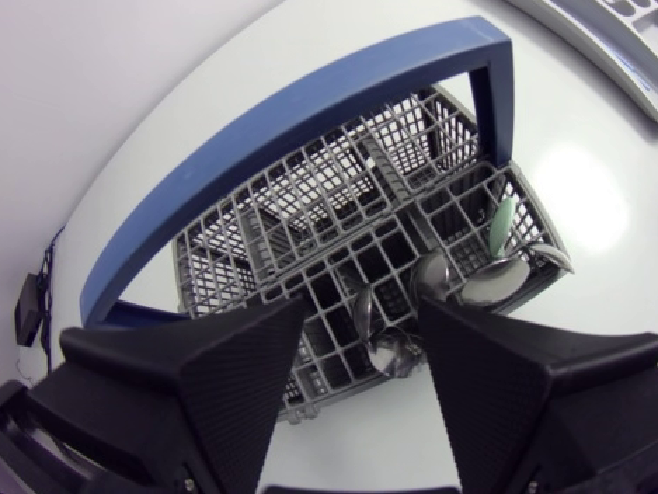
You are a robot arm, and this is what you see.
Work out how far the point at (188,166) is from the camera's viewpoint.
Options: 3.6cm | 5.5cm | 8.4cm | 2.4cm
8.4cm
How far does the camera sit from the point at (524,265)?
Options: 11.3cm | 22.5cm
11.3cm
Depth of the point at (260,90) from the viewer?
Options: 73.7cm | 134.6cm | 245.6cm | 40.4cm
40.4cm
